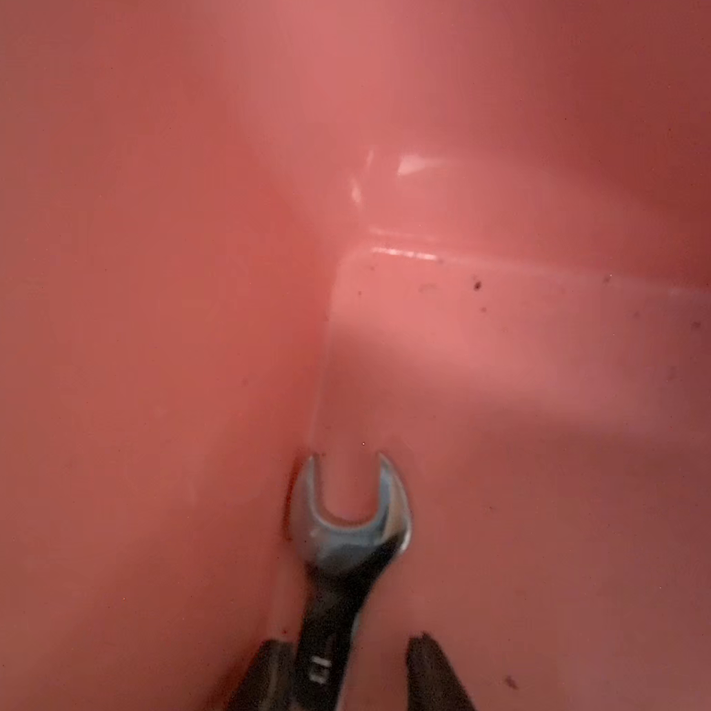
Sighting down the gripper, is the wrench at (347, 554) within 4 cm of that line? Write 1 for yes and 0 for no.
1

